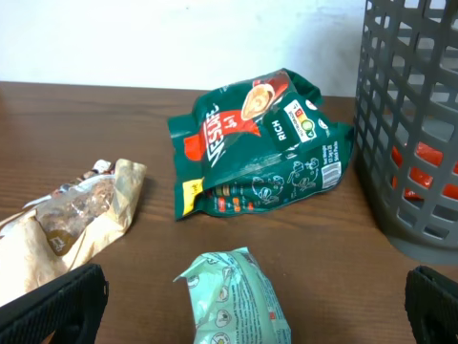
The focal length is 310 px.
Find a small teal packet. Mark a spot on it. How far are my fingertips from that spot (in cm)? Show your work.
Where the fingertips would meet: at (251, 282), depth ≈ 9.5 cm
Small teal packet: at (235, 296), depth ≈ 21.4 cm
Forward = object depth − fingertip depth = 21.4 − 9.5 = 11.9 cm
Right of the fingertips ≈ -1.3 cm
Down from the fingertips ≈ 5.2 cm
Distance = √(forward² + right² + down²) = √(11.9² + (-1.3)² + 5.2²) = 13.1 cm
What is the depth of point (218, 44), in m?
0.563
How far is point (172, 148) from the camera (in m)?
0.443
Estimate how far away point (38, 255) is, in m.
0.241
